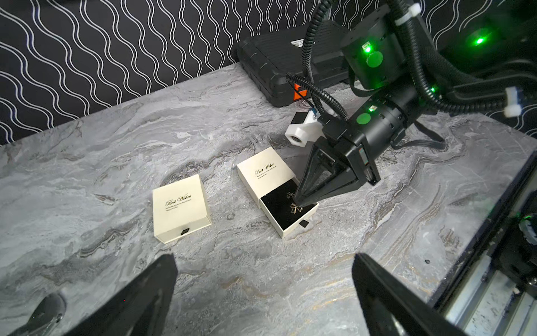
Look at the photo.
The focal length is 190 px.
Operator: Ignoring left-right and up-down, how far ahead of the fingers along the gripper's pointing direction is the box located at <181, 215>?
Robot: Still 16.0 cm.
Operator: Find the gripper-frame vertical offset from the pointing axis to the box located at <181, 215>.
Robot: It's 11.6 cm down in the gripper's frame.
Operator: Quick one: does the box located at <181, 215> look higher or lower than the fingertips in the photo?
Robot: In the photo, the box located at <181, 215> appears higher than the fingertips.
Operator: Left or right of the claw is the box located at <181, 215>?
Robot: For the box located at <181, 215>, it's left.
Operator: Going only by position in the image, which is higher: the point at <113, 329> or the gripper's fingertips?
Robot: In the image, the gripper's fingertips appear higher than the point at <113, 329>.
